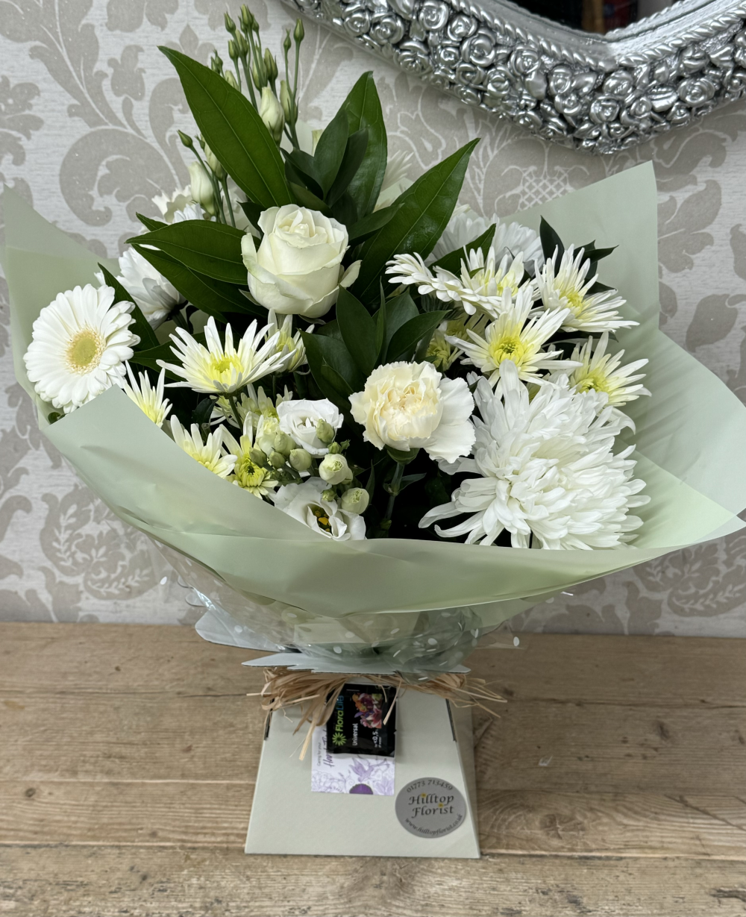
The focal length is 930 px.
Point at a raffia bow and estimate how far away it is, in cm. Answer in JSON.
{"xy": [332, 684], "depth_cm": 67.3}
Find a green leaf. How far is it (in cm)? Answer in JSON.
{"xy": [415, 219], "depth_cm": 58.6}
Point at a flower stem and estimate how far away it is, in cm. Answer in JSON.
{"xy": [393, 492], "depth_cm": 51.7}
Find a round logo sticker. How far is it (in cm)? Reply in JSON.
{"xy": [431, 807], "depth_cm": 70.6}
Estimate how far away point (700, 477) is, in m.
0.601
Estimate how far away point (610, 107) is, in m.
0.753
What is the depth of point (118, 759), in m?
0.793
